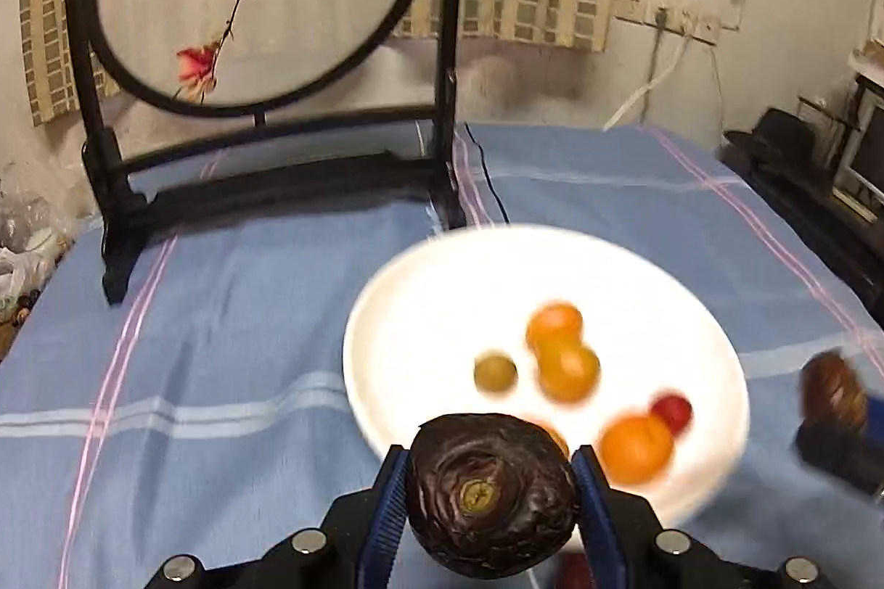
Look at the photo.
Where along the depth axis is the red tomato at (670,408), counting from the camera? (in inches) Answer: 9.3
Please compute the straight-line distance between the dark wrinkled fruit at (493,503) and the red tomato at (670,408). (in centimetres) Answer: 17.2
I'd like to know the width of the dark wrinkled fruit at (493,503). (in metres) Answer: 0.041
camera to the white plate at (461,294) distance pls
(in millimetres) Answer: 321
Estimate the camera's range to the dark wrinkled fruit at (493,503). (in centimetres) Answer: 9.8
